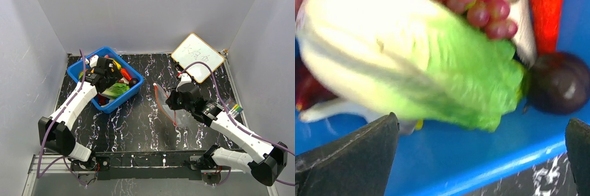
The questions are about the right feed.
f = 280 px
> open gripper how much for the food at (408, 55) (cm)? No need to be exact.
Approximately 9 cm
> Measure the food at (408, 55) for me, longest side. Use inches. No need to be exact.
Approximately 6 in
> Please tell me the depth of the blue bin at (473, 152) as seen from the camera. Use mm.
Approximately 244 mm
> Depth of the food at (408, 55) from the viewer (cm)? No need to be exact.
Approximately 17 cm
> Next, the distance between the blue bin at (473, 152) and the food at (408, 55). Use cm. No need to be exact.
Approximately 11 cm
